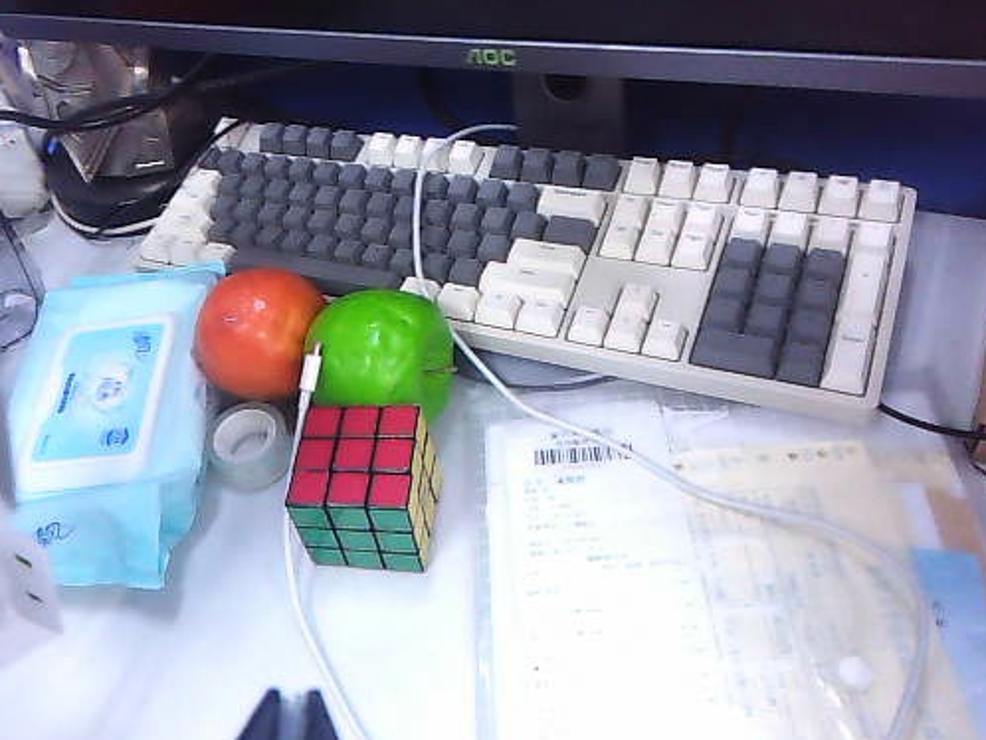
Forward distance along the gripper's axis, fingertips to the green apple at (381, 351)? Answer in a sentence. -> The green apple at (381, 351) lies ahead of the gripper tips, along the gripper axis, by 31.6 cm.
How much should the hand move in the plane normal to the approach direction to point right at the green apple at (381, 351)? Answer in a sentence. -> The sideways and vertical offset from the gripper's axis to the green apple at (381, 351) is 0.5 cm right and 14.9 cm down.
